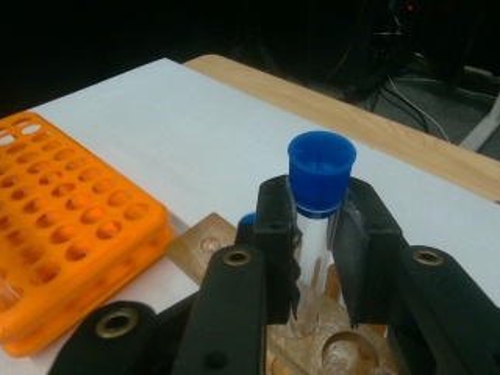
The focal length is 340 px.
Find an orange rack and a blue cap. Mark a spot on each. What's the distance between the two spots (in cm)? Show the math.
Orange rack: pixel (66, 228), depth ≈ 24.1 cm
Blue cap: pixel (322, 152), depth ≈ 7.3 cm
Gap across the image ≈ 16.5 cm
Depth gap = 24.1 − 7.3 = 16.8 cm
Distance = √(gap across the image² + depth gap²) = √(16.5² + 16.8²) = 23.5 cm
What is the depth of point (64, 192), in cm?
27.4
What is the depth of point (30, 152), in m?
0.305
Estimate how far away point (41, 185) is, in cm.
27.1
